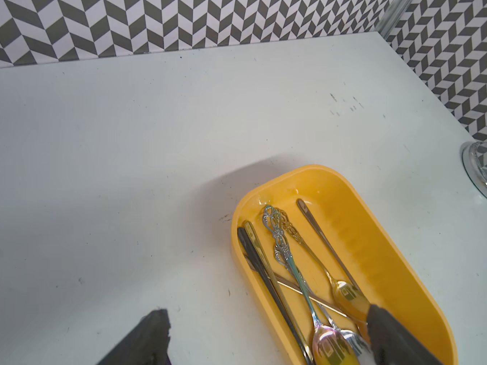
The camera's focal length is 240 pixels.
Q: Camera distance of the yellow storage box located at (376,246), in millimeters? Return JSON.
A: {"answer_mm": 292}
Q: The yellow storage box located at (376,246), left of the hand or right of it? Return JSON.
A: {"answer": "right"}
